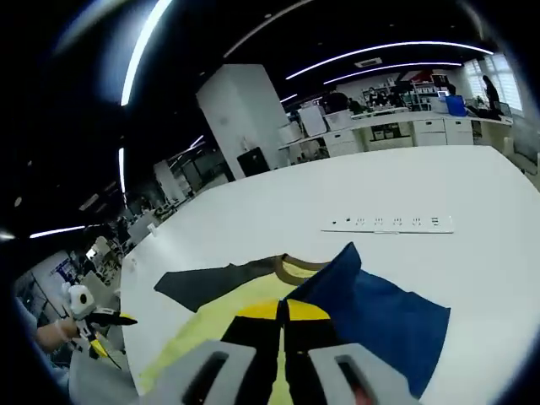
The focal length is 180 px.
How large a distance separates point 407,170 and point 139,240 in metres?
2.583

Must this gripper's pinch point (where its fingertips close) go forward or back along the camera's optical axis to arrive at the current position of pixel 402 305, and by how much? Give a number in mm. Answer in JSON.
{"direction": "forward", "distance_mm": 41}

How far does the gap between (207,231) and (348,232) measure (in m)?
0.550

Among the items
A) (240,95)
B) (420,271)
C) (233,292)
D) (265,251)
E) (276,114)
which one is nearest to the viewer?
(420,271)

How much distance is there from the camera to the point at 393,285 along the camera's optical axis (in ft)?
0.648

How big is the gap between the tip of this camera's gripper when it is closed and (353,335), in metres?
0.125

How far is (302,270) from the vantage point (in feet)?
0.994

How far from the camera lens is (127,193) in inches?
151.79

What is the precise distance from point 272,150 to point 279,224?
2.392m

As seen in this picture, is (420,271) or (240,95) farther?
(240,95)

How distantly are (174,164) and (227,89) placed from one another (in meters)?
3.748

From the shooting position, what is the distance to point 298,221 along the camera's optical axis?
1.532ft

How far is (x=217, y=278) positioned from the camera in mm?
389

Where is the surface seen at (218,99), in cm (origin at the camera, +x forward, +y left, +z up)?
(239.4, 99.9, 194.1)

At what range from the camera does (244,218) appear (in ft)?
2.124

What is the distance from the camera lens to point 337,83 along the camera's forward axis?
4184 millimetres

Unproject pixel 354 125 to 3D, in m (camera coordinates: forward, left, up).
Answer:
(1.832, -0.923, 1.097)

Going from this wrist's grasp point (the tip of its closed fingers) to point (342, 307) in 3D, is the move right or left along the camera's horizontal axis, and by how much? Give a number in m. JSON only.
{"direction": "right", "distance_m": 0.074}

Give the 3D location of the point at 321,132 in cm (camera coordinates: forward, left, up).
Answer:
(206.7, -55.2, 107.0)

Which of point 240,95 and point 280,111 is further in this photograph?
point 280,111

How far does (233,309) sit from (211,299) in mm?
79

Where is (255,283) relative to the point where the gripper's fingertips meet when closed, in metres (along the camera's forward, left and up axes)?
(0.194, 0.056, -0.074)

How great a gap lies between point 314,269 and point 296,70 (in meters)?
5.153

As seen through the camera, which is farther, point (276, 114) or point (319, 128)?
point (276, 114)

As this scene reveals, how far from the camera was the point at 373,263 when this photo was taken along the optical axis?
0.256 m

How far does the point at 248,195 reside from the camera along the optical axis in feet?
2.885

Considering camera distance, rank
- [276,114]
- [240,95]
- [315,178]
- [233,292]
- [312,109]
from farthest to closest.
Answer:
[276,114] → [240,95] → [312,109] → [315,178] → [233,292]
